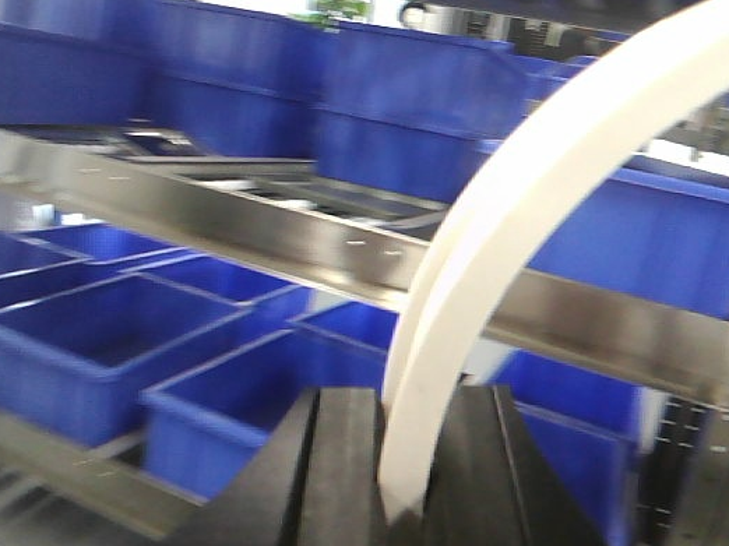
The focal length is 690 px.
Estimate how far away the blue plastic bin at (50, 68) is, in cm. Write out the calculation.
Real span ≈ 17.9 cm
Edges: (45, 123), (54, 34)
Span in the image = √((54 - 45)² + (123 - 34)²) = 89 px
Distance from the camera = focal length × real span / span in the image = 690 × 17.9 / 89 = 138.8 cm
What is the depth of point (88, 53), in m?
1.502
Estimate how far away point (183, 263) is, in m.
2.110
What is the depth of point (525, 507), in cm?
8.0
